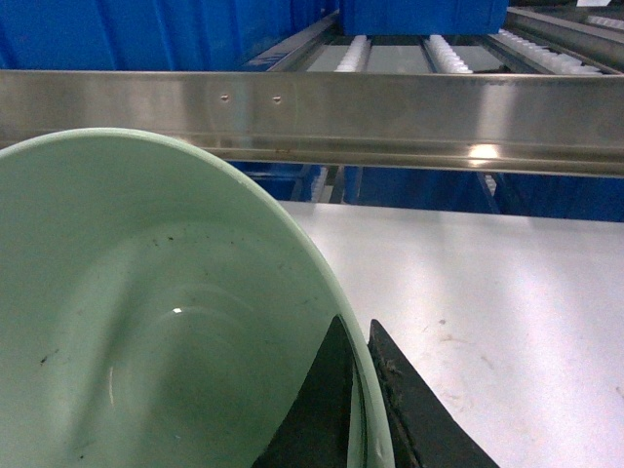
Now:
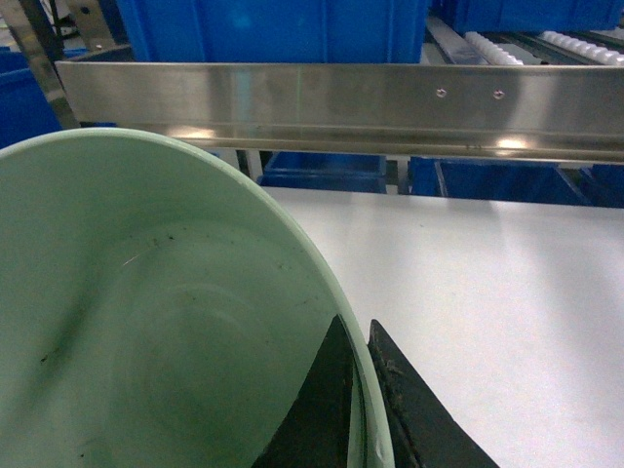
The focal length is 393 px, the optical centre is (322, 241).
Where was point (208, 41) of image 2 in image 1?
[4, 52]
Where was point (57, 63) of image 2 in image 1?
out of view
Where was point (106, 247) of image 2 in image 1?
moved
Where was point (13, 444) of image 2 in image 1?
out of view
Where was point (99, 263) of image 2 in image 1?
moved
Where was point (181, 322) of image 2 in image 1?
moved
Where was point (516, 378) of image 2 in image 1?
hidden
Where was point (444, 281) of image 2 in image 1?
hidden
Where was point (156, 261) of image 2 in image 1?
moved
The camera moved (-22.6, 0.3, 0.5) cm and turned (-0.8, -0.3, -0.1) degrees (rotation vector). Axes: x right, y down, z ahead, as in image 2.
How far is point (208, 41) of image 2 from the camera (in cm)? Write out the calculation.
Same point in image 1: (4, 52)
Lens distortion: small
Without the rotation = (4, 52) rotated by (0.8, 0.3, 0.1) degrees = (6, 45)
Shift in x = 6 - 208 = -202 px
Pixels from centre = 6 - 322 = -316 px
Depth = (focal length × move right - pixels from centre × move ahead) / shift = (393 × (-22.6) - (-316) × 0.5) / (-202) = (-8881.8 - (-158)) / (-202) = -8723.8 / (-202) = 43.2 cm
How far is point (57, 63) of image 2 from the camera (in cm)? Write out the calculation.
Same point in image 1: out of view, so can't triangulate
Estimated depth ≈ 46.0 cm
